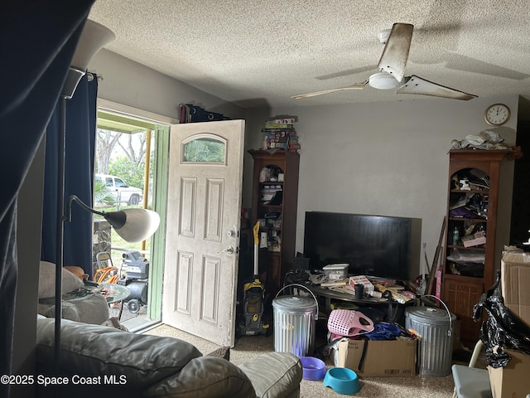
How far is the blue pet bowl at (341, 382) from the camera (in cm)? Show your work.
Edge pixels: (323, 381), (359, 381)
Actual size ≈ 26.9 cm
Apparent size = 359 − 323 = 36 px
Focal length ≈ 360 px
Distance = focal length × actual size / apparent size = 360 × 26.9 / 36 = 269.0 cm
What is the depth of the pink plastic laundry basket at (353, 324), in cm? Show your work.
Edge pixels: (327, 321), (373, 325)
Actual size ≈ 38.4 cm
Apparent size = √((373 − 327)² + (325 − 321)²) = 46 px
Distance = focal length × actual size / apparent size = 360 × 38.4 / 46 = 300.5 cm
